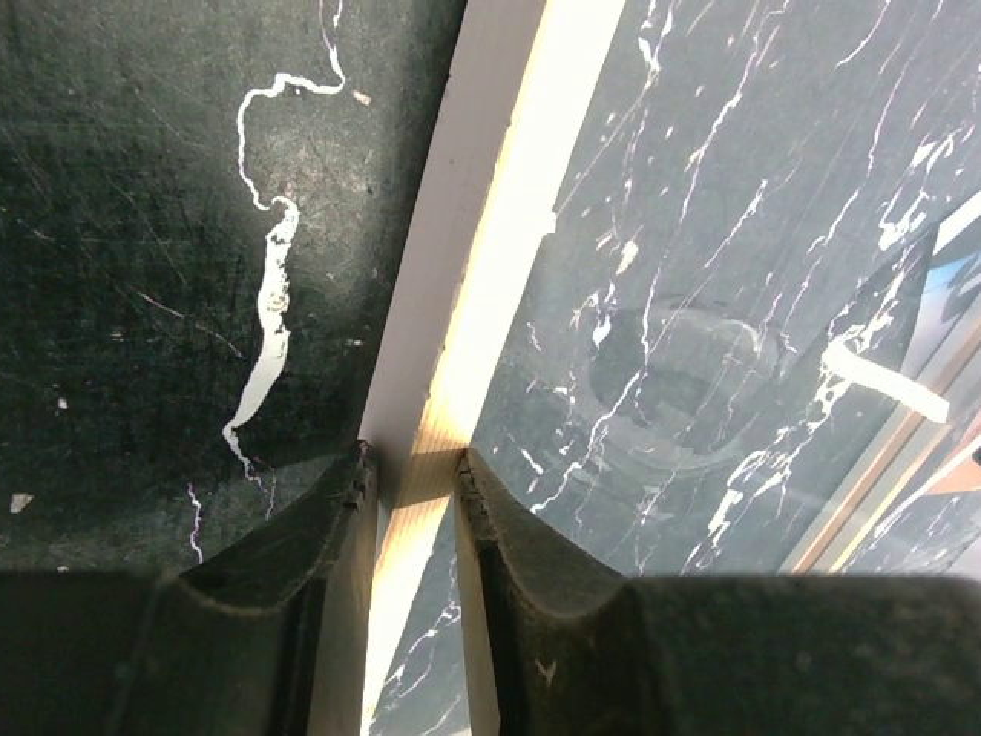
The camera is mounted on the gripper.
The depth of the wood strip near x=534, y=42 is 10.6 cm.
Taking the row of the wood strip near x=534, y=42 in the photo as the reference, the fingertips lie below it.
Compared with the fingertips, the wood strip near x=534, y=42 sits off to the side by 2.0 cm to the right.
